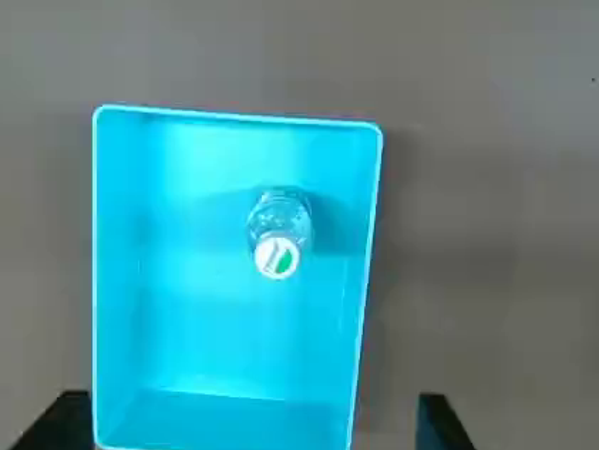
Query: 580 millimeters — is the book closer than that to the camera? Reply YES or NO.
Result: I'd need a view that shows the book, and this one doesn't.
Query: Where in the image can you see a bottle?
Result: (282, 234)
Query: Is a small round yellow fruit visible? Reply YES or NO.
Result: NO
